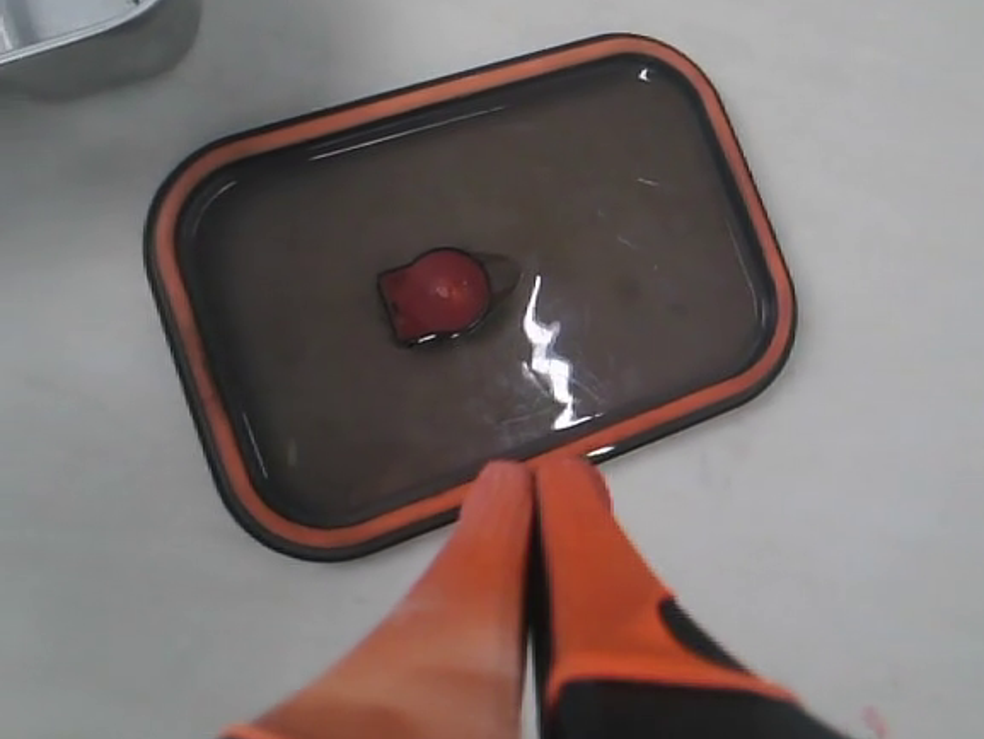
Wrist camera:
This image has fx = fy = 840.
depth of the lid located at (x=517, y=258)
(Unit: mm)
Roughly 319 millimeters.

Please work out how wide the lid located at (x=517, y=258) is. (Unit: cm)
Roughly 14.3 centimeters.

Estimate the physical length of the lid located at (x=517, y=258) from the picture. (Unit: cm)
Roughly 22.2 centimeters.

